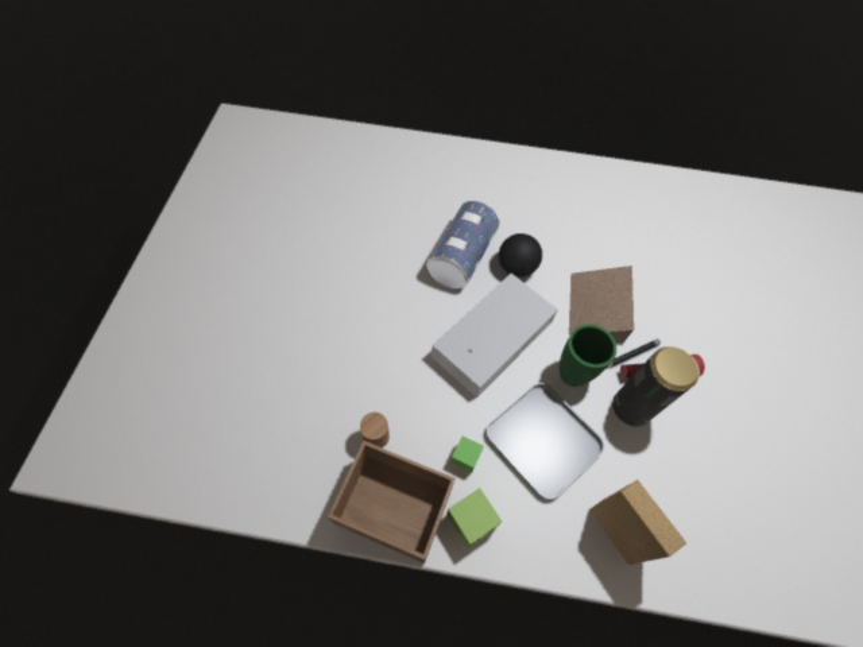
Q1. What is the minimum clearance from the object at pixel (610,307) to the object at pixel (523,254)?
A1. 56 millimeters

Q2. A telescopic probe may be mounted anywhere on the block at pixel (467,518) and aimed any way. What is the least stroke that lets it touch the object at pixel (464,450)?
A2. 25 millimeters

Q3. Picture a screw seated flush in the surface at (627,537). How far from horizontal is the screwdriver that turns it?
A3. 0 degrees

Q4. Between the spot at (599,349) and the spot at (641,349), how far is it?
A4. 90 millimeters

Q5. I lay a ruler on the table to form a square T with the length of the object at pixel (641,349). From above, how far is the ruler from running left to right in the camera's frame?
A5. 62 degrees

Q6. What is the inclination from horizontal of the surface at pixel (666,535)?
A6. 1 degree

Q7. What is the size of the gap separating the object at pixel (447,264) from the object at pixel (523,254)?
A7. 16 millimeters

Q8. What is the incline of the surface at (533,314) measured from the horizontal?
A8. 0 degrees

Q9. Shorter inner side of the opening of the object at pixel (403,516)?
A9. 82 millimeters

